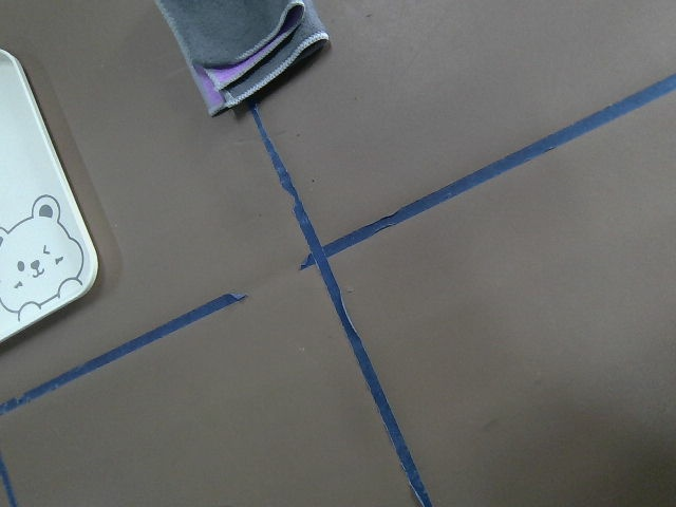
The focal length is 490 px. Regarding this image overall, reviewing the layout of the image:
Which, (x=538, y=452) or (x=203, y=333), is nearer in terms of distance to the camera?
(x=538, y=452)

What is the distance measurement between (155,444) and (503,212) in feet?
1.181

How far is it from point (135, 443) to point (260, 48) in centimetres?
36.6

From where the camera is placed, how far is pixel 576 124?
34.7 centimetres

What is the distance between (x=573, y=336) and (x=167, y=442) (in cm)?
35.0

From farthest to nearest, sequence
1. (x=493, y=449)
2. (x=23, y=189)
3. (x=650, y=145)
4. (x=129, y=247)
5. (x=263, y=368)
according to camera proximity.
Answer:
(x=23, y=189), (x=129, y=247), (x=263, y=368), (x=493, y=449), (x=650, y=145)

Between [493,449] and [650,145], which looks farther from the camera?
[493,449]

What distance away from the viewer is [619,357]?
1.111ft

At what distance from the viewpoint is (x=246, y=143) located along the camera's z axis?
418 millimetres

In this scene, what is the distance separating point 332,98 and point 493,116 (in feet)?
0.418

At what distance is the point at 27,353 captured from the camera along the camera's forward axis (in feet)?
1.577

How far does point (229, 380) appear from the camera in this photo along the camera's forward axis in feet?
1.380

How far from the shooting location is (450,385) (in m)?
0.370

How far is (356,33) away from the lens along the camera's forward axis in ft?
1.285

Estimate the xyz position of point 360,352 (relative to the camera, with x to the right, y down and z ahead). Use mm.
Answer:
(17, 80, 389)

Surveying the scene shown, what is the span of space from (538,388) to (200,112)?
0.355 metres

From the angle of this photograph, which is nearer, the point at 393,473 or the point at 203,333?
the point at 393,473

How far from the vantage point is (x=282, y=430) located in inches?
16.02

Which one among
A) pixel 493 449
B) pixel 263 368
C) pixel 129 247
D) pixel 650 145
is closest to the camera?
pixel 650 145

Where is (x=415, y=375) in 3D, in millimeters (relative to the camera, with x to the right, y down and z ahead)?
(59, 95, 377)

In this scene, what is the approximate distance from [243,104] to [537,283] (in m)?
0.278

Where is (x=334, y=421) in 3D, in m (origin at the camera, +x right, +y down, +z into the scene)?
(-0.004, 0.138, 0.395)

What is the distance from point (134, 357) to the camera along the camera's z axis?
44.7cm
